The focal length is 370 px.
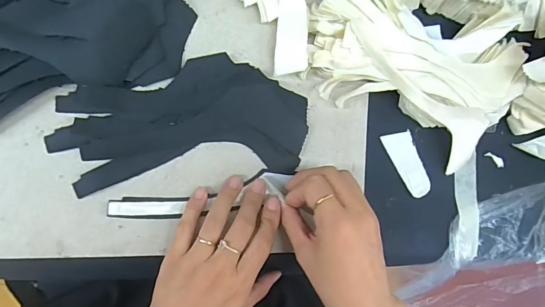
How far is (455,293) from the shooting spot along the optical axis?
529 millimetres

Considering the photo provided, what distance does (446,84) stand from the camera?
32.9 centimetres

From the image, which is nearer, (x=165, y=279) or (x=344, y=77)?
(x=165, y=279)

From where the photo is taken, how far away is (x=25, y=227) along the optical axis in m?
0.305

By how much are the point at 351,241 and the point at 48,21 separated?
293 mm

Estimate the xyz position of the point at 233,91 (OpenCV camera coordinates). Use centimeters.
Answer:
(-3.3, -5.2, 31.4)

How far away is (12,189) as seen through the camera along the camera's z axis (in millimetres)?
305

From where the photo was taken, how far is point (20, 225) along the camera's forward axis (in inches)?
12.02

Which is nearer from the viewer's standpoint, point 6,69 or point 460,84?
point 6,69

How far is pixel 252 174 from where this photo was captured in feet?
1.112

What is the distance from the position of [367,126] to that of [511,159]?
161 millimetres

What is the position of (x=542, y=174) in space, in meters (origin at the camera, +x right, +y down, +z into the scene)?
(0.283, 0.023, 0.390)

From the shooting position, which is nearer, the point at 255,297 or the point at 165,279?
the point at 165,279

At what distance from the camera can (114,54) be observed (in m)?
0.304

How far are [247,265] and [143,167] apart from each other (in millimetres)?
122

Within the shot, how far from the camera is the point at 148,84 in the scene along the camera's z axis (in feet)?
1.043

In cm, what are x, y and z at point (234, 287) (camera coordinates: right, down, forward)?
(-3.0, 10.5, 29.1)

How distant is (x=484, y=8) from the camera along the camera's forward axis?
1.119 feet

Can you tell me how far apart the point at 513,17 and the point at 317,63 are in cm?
17.0

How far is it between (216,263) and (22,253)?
15.8 centimetres

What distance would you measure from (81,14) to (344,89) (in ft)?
0.763
